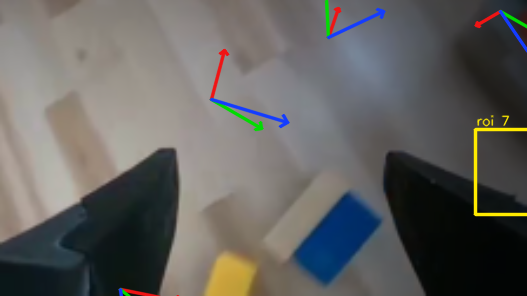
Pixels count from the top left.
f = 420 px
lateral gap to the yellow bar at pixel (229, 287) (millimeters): 23 left
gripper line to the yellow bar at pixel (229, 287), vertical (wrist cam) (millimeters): 182 down
